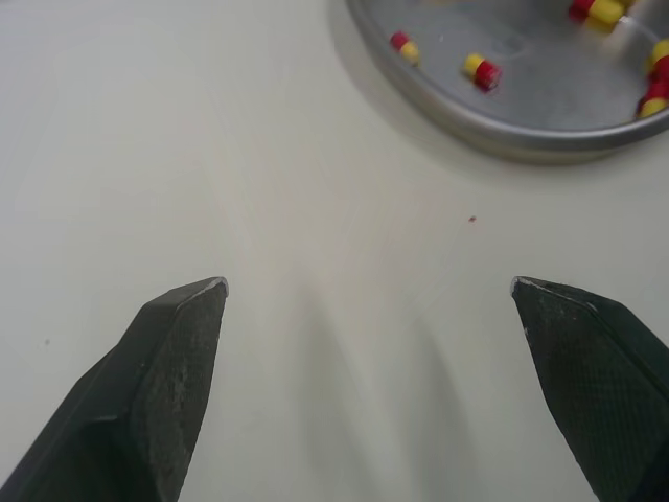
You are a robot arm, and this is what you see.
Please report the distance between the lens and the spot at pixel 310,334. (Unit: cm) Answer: 15.1 cm
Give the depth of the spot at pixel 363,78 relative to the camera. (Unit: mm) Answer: 190 mm
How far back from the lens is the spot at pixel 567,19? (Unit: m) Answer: 0.186 m
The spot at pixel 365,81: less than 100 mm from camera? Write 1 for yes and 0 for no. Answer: 0
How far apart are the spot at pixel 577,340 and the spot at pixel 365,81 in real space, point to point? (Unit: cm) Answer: 15.1 cm
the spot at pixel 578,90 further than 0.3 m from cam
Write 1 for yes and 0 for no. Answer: 0
